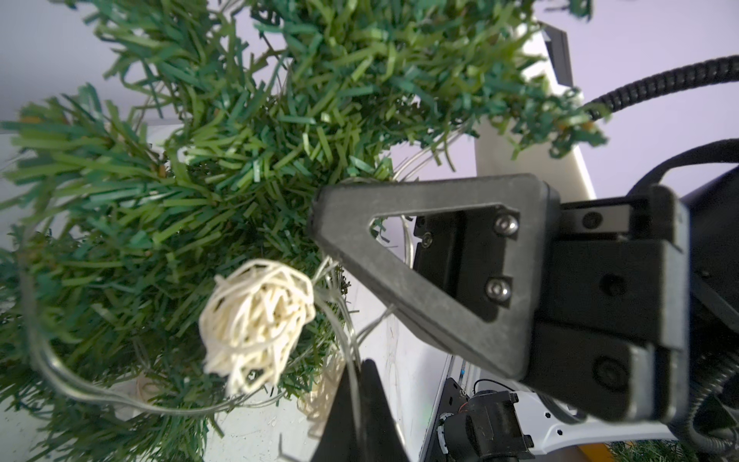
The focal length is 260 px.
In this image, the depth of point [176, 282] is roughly 9.1 cm.
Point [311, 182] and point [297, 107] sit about 2.6 cm from each other.
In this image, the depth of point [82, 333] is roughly 9.3 cm.
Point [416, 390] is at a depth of 47.6 cm.
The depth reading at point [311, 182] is 9.9 cm.
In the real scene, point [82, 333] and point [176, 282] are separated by 4.0 cm, point to point.
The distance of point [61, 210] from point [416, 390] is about 52.7 cm.
